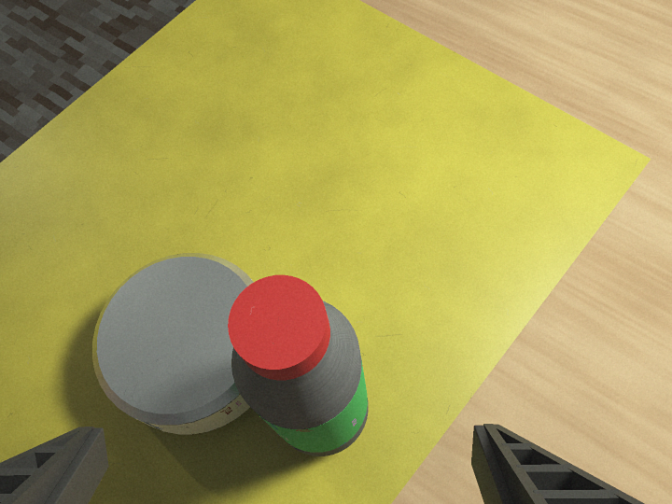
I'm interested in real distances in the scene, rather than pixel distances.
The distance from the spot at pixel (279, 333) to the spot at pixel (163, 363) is 11.9 centimetres.
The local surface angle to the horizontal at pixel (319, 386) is 68°.
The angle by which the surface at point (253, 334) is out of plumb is 90°.
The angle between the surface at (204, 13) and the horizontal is 0°.
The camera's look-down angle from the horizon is 64°.
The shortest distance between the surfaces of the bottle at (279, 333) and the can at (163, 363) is 0.5 centimetres.
